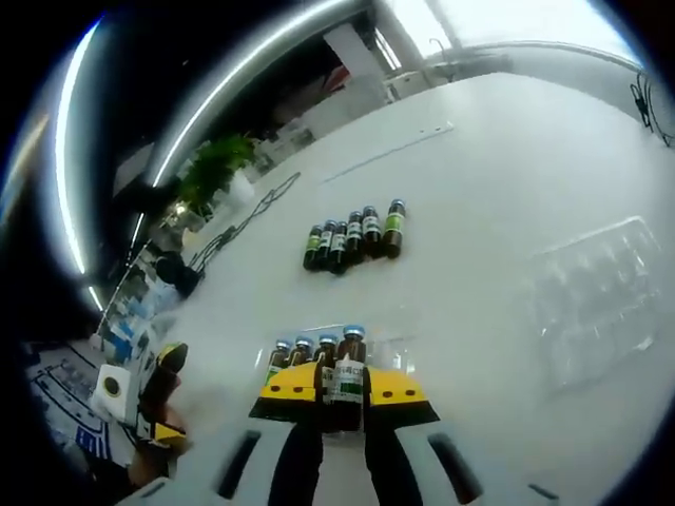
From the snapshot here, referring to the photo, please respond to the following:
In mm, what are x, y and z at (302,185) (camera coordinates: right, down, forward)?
(-117, -183, 521)

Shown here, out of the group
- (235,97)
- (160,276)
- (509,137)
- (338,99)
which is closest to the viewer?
(509,137)

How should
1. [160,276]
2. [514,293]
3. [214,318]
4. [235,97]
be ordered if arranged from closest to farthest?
[514,293], [214,318], [160,276], [235,97]

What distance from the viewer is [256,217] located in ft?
1.867

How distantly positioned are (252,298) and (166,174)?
5926mm

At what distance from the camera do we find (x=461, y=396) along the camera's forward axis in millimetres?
97

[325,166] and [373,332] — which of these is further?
[325,166]

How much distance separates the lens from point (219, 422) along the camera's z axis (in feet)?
0.544

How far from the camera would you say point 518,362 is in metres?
0.089

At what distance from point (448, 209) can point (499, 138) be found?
0.560 ft

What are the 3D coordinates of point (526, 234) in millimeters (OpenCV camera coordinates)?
(138, -19, 134)

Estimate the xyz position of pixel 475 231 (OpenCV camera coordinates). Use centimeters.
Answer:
(10.6, -2.4, 16.7)

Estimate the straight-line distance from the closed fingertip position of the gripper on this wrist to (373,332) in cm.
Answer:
3.2

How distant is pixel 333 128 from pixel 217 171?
702 mm

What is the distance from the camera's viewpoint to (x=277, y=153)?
13.310 ft

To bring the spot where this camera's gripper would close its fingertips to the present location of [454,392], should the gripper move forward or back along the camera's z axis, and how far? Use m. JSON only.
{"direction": "back", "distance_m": 0.027}

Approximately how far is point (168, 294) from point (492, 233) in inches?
31.32

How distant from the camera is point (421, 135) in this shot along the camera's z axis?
35.8 cm

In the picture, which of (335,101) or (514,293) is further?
(335,101)

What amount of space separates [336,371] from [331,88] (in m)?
5.041

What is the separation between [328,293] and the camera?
0.215 meters

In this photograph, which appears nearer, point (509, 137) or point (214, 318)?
point (509, 137)

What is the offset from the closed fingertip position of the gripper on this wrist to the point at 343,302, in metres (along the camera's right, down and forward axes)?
(-0.017, -0.017, 0.069)

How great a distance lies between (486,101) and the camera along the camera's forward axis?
33.9 centimetres

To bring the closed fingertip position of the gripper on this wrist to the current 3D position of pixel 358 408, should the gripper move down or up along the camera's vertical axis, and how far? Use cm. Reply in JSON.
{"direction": "down", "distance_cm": 2.1}

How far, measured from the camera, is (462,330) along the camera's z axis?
0.405ft
